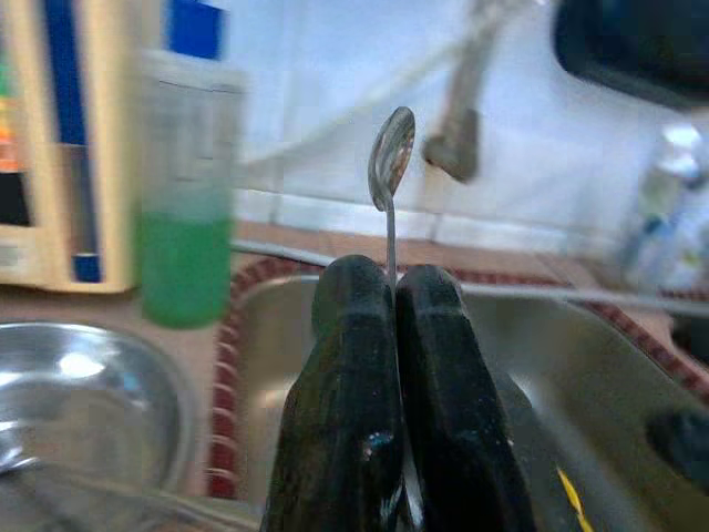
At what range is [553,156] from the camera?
51.8 centimetres

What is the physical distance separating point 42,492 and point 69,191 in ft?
0.50

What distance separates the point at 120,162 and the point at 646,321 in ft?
1.67

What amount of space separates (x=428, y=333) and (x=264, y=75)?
1.284ft

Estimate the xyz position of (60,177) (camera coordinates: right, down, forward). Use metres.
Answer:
(-0.163, -0.048, 0.242)

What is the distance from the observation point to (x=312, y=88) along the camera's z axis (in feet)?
1.37

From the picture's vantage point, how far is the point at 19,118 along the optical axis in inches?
8.80

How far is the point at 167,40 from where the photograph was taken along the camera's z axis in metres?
0.23

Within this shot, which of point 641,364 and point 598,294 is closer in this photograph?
point 641,364

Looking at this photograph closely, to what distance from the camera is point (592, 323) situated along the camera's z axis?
1.579ft

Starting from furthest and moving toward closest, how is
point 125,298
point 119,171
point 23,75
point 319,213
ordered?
point 319,213 → point 125,298 → point 119,171 → point 23,75

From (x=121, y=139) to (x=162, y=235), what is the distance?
58 millimetres

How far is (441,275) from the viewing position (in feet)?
0.30

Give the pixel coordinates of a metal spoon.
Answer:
[392, 154]

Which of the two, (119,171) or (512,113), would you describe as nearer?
(119,171)

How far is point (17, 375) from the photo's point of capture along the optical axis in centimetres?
21.3

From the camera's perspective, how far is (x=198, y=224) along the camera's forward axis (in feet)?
0.88

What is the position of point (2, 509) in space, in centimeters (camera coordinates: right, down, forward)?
(-14.4, 9.9, 18.1)
